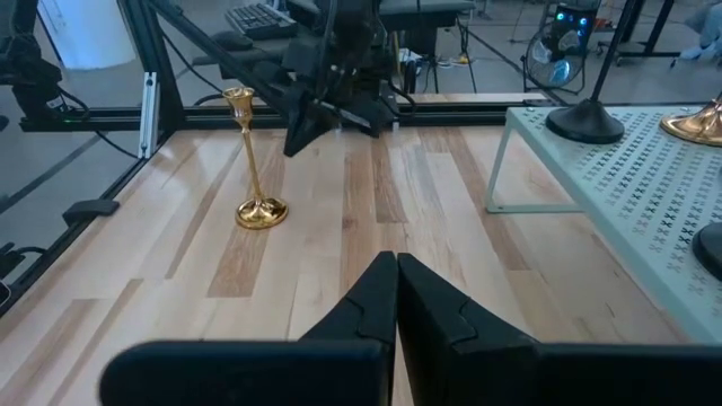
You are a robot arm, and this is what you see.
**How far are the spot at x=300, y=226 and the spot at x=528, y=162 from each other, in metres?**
It comes to 0.371 metres.

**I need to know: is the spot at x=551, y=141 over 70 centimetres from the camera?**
no

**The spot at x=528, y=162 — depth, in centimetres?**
The depth is 57.5 centimetres.

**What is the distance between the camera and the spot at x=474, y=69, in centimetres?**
Its depth is about 367.0 centimetres.

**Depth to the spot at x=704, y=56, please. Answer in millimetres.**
It's 3778 millimetres away.

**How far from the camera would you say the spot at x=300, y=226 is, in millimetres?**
I'd say 455 millimetres.

